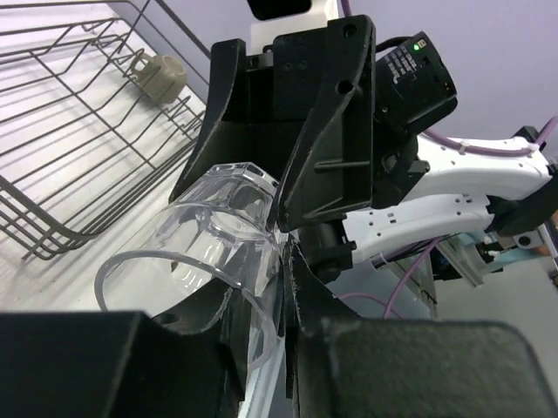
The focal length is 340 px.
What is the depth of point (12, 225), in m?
0.303
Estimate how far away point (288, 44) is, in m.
0.196
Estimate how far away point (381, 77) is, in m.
0.250
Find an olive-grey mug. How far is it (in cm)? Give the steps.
Position in the image: (161, 77)
Opposite edges: (143, 91), (176, 58)
Size in the image = √((176 - 143)² + (91 - 58)²) = 47 px
True size ≈ 7.6 cm
Depth = focal length × true size / size in the image = 340 × 7.6 / 47 = 55.0 cm
